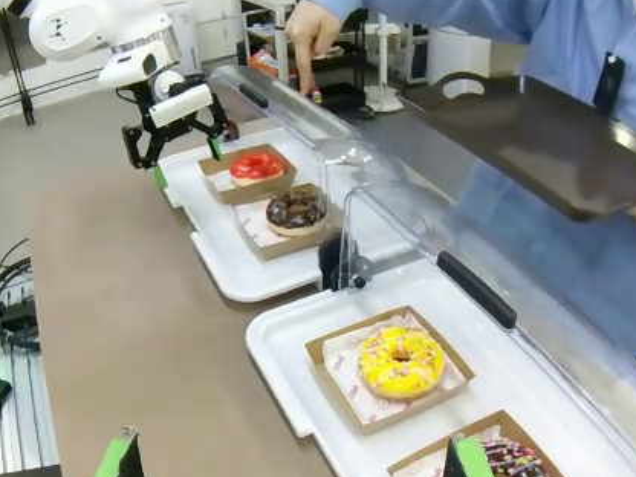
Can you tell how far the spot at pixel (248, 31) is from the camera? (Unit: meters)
About 3.776 m.
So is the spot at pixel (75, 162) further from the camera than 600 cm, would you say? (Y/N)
N.
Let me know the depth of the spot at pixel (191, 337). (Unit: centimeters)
About 66.4 cm.
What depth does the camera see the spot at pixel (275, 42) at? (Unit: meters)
About 3.433 m.
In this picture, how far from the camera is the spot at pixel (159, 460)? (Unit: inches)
About 20.4 in.
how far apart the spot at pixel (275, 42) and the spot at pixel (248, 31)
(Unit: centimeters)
About 46.2 cm.
